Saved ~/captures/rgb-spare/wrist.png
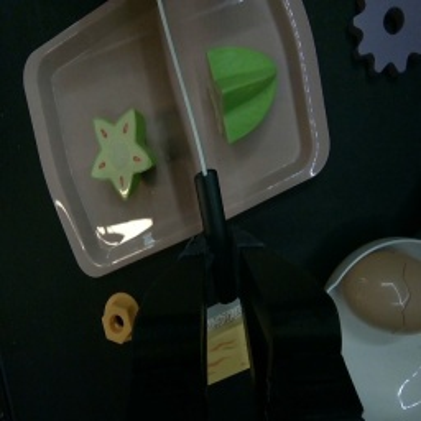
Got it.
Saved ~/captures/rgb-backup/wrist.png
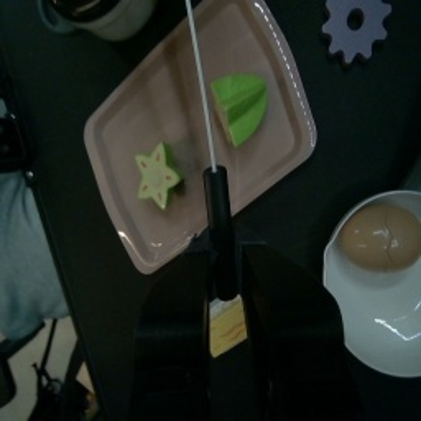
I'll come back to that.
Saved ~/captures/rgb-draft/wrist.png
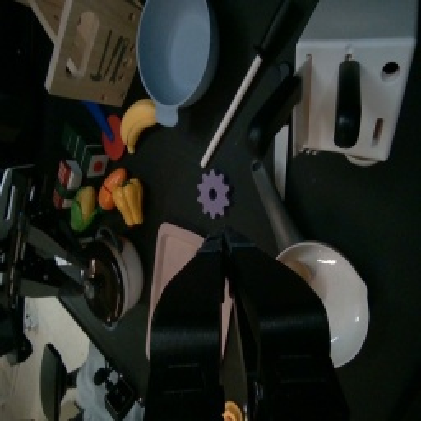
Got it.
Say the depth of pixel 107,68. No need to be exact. approximately 0.38m
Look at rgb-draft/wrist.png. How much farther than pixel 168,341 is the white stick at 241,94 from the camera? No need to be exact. approximately 0.26m
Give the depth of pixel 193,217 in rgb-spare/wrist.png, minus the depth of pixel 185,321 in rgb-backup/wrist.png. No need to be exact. 0.13m
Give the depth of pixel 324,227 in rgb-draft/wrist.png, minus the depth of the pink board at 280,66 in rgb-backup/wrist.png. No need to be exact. 0.07m
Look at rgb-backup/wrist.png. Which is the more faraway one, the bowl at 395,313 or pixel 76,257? pixel 76,257
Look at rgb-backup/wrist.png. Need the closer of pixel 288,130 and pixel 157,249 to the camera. pixel 288,130
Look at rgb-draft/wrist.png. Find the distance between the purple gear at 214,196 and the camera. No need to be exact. approximately 0.37m
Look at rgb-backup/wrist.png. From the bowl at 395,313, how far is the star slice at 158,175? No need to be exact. approximately 0.23m
